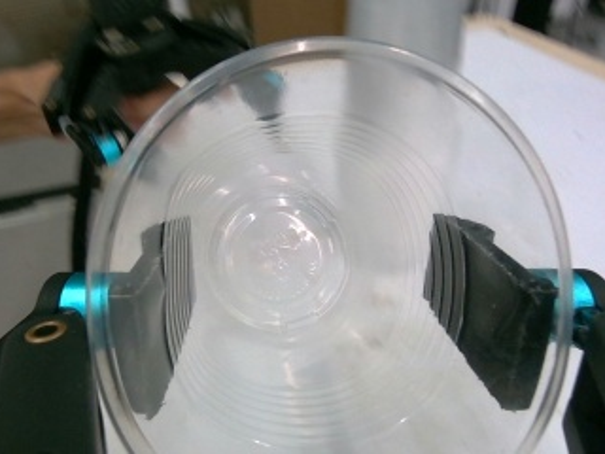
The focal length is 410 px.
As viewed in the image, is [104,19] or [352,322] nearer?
[352,322]

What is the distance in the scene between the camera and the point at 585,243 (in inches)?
11.23

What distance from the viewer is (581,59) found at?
1.686ft

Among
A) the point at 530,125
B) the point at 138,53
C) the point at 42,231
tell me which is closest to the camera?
the point at 138,53

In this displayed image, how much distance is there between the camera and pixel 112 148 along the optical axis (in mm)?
222

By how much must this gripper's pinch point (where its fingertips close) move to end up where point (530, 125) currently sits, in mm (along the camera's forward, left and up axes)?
(284, -210, 100)

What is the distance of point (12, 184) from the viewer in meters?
1.591

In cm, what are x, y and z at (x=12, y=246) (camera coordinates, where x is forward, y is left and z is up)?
(137.2, 103.2, -7.1)

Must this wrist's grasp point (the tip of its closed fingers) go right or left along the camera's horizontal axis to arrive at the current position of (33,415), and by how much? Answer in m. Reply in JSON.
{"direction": "left", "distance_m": 0.031}

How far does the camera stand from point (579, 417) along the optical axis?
0.220 ft

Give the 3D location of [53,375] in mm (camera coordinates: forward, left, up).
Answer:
(52, 33, -20)

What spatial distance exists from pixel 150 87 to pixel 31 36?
7.918ft

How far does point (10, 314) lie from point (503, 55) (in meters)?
1.371

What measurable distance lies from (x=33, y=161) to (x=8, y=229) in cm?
42.3

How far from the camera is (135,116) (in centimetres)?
23.7

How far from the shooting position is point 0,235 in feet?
4.659

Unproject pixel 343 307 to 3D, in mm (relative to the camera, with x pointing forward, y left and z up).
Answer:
(112, -11, -22)

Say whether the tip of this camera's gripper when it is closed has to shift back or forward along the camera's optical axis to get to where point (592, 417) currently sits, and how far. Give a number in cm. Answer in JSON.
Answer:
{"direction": "back", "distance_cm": 4.8}

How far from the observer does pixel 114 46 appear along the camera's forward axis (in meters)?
0.241

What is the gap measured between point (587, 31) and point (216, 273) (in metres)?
2.530

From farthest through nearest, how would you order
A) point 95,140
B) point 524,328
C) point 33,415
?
point 95,140, point 524,328, point 33,415

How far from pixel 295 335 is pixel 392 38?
144 mm

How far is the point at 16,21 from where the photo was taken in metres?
1.974

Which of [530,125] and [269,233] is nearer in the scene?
[269,233]

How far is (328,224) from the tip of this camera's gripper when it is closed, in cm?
1.0

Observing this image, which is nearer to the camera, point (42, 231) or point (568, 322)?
point (568, 322)
